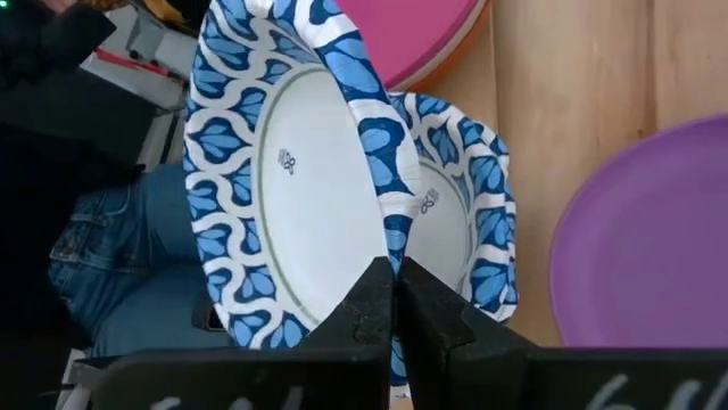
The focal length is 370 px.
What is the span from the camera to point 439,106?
0.21m

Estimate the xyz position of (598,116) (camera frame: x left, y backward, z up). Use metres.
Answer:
(-0.169, -0.260, 0.064)

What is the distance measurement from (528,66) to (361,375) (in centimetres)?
32.2

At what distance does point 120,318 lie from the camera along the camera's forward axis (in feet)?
2.07

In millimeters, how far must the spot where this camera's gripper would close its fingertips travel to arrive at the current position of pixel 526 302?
182

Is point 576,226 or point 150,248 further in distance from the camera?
point 150,248

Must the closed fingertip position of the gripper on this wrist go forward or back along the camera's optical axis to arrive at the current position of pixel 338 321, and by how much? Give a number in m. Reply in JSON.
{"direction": "back", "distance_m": 0.042}

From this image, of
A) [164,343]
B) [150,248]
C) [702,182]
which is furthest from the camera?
[150,248]

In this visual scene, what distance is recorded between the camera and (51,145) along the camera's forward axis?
693 millimetres

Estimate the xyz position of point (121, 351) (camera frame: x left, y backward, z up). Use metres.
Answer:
(0.402, -0.612, -0.243)

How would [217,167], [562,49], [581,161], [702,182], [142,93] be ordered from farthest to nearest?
1. [142,93]
2. [562,49]
3. [581,161]
4. [702,182]
5. [217,167]

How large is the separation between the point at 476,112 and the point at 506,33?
10.5 cm

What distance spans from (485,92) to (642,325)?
176 millimetres

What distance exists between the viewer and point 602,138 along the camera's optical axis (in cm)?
25.5

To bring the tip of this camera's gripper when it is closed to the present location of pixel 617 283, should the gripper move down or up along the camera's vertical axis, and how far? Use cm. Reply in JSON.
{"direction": "down", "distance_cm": 2.9}

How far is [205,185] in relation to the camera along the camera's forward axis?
0.17 m

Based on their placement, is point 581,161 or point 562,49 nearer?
point 581,161

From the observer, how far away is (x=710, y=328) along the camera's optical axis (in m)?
0.20

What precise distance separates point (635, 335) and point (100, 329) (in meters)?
0.77

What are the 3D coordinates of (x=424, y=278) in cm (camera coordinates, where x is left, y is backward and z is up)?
(-1.5, -8.9, -1.7)

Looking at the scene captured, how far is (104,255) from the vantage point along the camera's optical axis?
0.64 metres

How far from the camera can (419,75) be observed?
0.26m

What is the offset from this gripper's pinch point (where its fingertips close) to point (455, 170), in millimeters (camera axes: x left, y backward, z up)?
(-46, -111, 40)

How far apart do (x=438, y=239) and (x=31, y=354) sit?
811 millimetres

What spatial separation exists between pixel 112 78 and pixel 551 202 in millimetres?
2437

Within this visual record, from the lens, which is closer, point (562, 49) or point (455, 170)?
point (455, 170)

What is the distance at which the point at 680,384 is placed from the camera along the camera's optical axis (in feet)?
0.12
